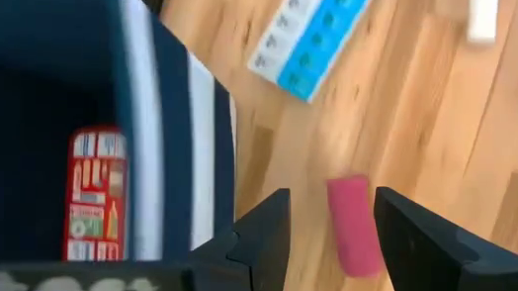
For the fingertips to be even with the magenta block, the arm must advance 0.191m.
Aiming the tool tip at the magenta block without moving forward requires 0.038m right and 0.136m down.
